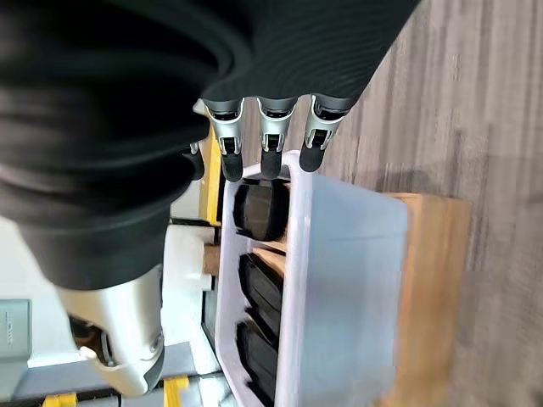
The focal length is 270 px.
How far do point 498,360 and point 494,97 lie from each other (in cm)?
50.4

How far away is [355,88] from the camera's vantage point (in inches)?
3.51

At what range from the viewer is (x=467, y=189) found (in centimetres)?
55.1

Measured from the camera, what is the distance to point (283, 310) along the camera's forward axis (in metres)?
0.363

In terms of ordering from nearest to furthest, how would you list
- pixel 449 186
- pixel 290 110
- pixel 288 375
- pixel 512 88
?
1. pixel 290 110
2. pixel 288 375
3. pixel 512 88
4. pixel 449 186

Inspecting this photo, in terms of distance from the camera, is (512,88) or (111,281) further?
(512,88)

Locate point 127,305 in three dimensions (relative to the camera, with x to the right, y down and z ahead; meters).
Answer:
(-0.035, 0.024, 0.072)

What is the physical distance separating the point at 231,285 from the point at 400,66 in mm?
707

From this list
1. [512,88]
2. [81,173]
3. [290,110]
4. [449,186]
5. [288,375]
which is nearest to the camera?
[81,173]

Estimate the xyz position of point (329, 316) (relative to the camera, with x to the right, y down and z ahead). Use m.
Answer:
(0.102, 0.143, 0.385)

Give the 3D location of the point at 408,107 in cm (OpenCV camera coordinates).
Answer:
(36.9, -27.1, 66.3)

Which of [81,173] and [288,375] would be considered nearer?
[81,173]

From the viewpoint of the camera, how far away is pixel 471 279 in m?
0.548

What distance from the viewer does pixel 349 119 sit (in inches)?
32.54

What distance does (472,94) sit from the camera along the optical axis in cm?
54.2

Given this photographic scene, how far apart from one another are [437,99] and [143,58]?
28.95 inches

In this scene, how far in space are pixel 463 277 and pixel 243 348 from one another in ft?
1.680

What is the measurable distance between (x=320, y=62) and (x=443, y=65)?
0.708m

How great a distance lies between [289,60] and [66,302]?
8.5 centimetres

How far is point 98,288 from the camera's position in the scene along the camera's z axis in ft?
0.216

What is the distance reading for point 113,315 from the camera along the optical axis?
0.234 ft

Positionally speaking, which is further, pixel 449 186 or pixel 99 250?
pixel 449 186

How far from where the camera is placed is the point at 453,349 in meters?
0.582
